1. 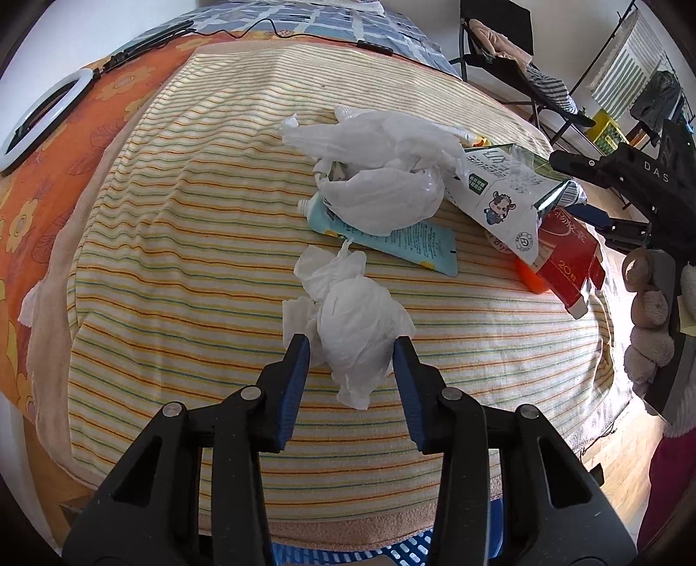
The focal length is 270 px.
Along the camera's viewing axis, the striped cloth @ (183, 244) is 133 millimeters out.
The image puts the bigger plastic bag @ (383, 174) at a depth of 120 millimeters.
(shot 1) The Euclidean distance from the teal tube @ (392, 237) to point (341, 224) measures 32 millimeters.
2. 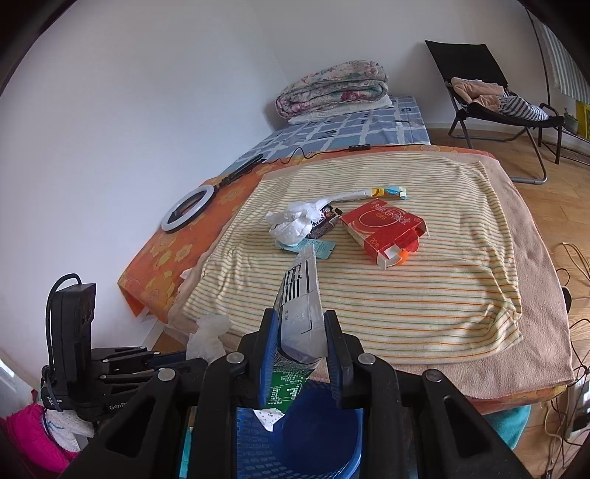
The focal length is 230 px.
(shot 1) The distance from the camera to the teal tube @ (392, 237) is 158 millimeters.
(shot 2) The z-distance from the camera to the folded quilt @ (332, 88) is 1096 millimeters.
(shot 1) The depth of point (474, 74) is 1267 millimeters.
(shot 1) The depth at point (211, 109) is 185 millimeters.
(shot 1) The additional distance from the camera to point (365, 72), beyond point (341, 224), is 118 millimeters.
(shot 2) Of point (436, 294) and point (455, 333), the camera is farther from point (436, 294).
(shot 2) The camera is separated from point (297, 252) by 367 millimeters.
